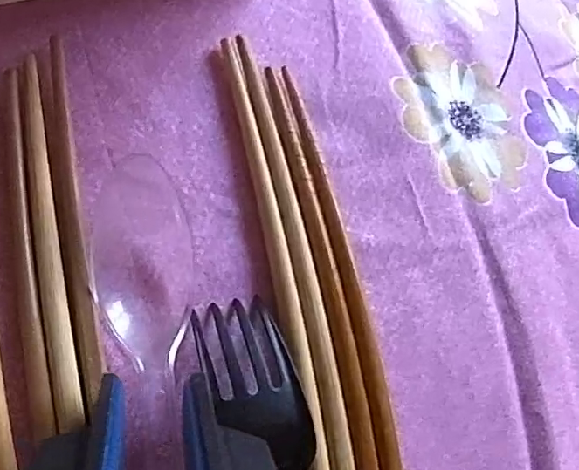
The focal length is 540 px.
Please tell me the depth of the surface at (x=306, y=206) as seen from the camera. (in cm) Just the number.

16.6

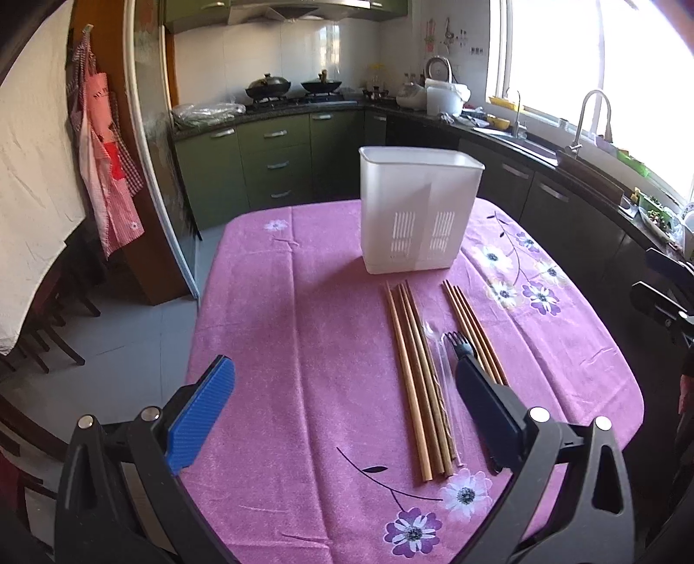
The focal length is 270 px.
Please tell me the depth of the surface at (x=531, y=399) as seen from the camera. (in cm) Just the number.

21.6

